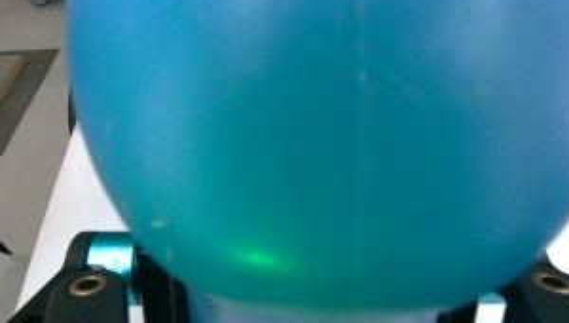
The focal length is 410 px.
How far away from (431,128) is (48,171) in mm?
1236

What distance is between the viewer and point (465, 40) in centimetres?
4.6

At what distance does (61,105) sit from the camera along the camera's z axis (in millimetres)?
1282

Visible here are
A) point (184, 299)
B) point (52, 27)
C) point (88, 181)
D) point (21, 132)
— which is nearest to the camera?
point (184, 299)

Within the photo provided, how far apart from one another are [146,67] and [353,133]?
24 millimetres

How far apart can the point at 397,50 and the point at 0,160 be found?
4.430 feet

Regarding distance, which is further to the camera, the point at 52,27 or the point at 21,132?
the point at 52,27

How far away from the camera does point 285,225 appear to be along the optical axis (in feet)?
0.158

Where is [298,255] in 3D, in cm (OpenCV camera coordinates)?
(0.2, 1.1, 4.9)

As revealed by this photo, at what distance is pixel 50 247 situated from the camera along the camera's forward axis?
10.26 inches

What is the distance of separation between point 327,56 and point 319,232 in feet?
0.065

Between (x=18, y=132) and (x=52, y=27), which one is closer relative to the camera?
(x=18, y=132)

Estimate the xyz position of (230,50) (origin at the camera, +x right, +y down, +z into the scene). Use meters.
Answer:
(-0.006, -0.012, 0.044)

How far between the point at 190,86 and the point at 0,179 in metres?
1.280

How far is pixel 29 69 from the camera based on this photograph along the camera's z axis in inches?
56.08

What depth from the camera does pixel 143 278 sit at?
0.077m

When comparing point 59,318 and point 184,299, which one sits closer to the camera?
point 59,318

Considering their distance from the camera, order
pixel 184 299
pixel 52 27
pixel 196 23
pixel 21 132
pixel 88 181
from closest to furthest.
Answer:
pixel 196 23 < pixel 184 299 < pixel 88 181 < pixel 21 132 < pixel 52 27

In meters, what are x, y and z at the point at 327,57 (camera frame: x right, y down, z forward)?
(0.004, -0.011, 0.044)

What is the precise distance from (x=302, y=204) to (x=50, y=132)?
4.446 ft

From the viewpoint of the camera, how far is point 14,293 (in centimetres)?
32.1

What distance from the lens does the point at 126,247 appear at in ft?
0.261

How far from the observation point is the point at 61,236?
10.52 inches
